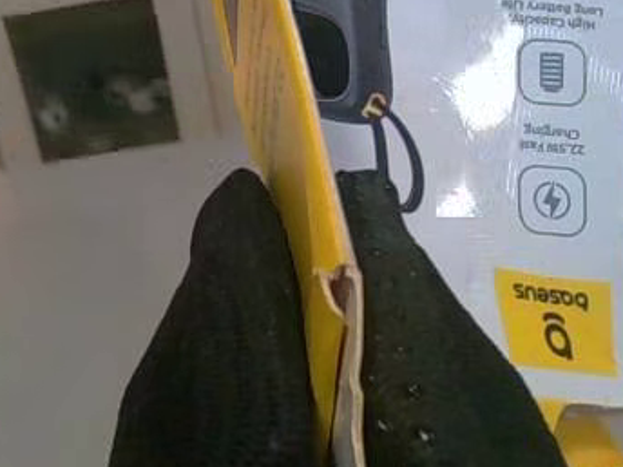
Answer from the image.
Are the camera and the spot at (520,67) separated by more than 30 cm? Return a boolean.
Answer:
False
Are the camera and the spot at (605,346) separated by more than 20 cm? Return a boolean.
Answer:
False
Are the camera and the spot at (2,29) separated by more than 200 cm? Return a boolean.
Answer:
False
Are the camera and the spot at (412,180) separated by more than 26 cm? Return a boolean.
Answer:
False
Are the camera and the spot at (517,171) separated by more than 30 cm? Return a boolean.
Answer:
False
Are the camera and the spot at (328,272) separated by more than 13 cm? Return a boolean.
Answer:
False
